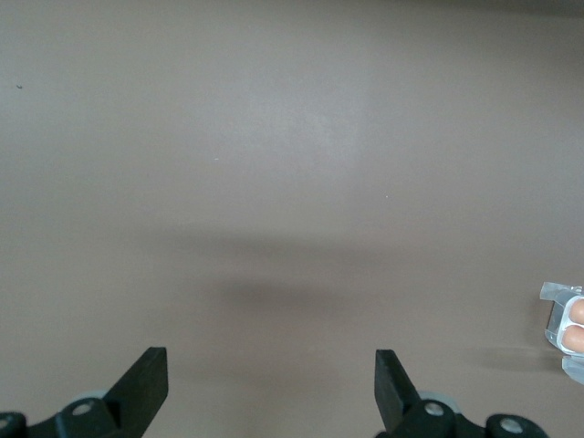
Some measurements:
<question>Depth reading at the surface at column 429, row 19? I need it in mm. A rough figure will do.</question>
<answer>approximately 525 mm</answer>
<question>Estimate the real-world distance between the surface at column 331, row 16 and the surface at column 548, row 273. I need it in mm. A rough figure will do.</question>
<answer>approximately 541 mm</answer>
<question>From the camera, how far is the surface at column 451, row 367? I need it in mm. A rough figure will do.</question>
<answer>approximately 606 mm</answer>
<question>If I'm looking through this camera, how far away is the surface at column 135, row 124? I need it in mm. A rough figure will do.</question>
<answer>approximately 541 mm</answer>
